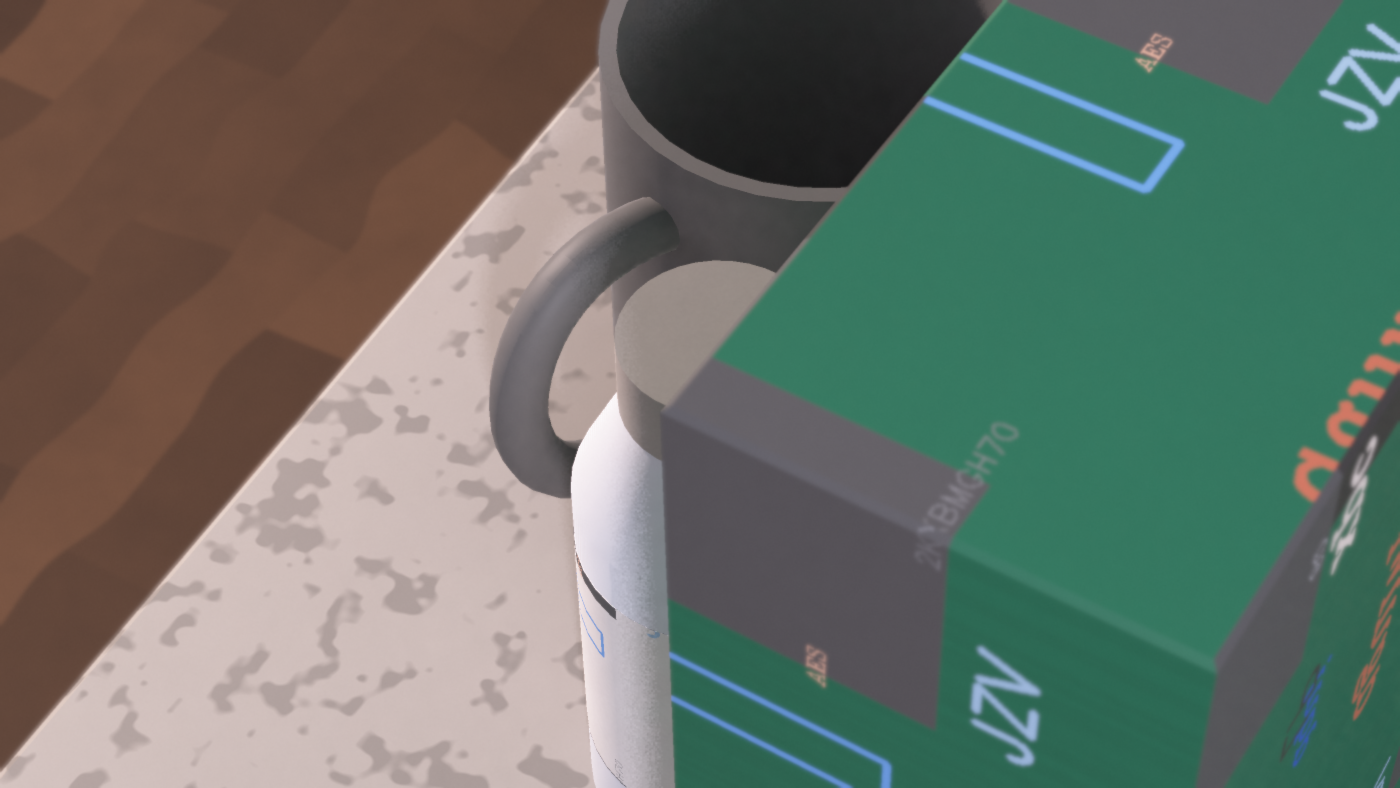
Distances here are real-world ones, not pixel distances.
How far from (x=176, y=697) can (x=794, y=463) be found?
26.7 centimetres

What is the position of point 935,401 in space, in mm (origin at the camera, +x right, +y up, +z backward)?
(22, -1, -294)

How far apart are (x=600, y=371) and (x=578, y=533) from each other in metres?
0.12

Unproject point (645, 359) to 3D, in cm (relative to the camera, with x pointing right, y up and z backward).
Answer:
(-0.8, 0.5, -44.0)

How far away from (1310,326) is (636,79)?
0.817ft

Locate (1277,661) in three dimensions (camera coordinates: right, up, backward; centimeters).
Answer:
(5.6, -2.6, -29.9)

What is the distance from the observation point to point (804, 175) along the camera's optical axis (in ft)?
1.91

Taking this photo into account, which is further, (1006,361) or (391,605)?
(391,605)

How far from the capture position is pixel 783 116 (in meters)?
0.57

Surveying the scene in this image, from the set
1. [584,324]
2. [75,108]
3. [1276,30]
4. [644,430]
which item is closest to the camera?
[1276,30]

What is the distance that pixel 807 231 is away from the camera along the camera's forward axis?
491 mm

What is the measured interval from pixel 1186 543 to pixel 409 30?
175.2 cm

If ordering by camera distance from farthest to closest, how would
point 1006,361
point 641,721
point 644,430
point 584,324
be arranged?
point 584,324 → point 641,721 → point 644,430 → point 1006,361

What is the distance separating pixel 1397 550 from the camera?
33.7 cm

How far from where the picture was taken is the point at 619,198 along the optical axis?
51.7 cm

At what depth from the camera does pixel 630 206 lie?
502 millimetres

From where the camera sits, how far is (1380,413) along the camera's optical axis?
293 mm

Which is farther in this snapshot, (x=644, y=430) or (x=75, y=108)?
(x=75, y=108)

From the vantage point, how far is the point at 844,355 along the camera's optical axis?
0.30 metres

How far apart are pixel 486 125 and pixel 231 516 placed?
1.40 m

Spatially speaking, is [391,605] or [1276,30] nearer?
[1276,30]

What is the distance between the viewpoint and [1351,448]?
290 millimetres

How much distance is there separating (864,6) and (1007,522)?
0.28 m
